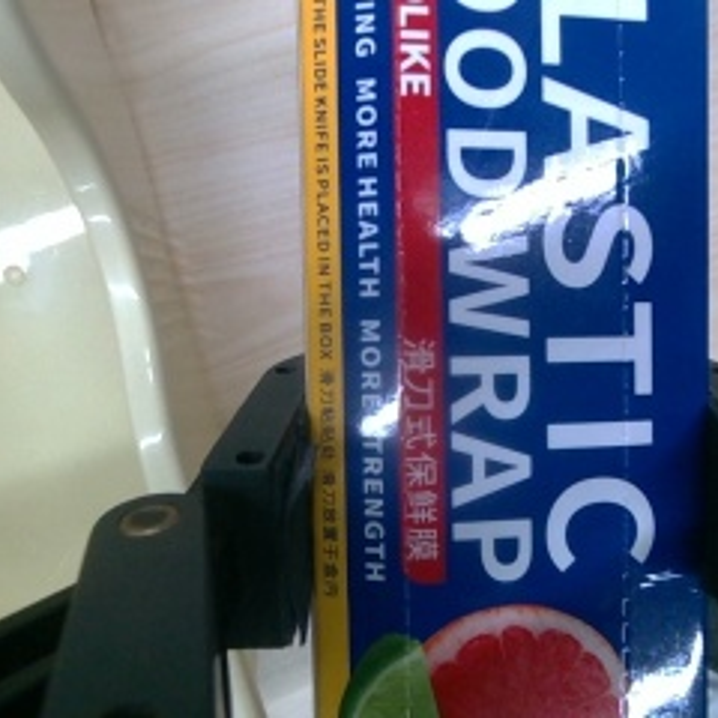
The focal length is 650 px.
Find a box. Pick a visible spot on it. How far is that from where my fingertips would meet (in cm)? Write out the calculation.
Where the fingertips would meet: pixel (486, 402), depth ≈ 11.4 cm
Box: pixel (507, 115), depth ≈ 8.4 cm
Forward = object depth − fingertip depth = 8.4 − 11.4 = -3.0 cm
Right of the fingertips ≈ 0.0 cm
Down from the fingertips ≈ -3.9 cm
Distance = √(forward² + right² + down²) = √((-3.0)² + 0.0² + (-3.9)²) = 4.9 cm
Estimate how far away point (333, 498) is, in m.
0.08
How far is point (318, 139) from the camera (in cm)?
8.4
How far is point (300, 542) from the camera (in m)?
0.08
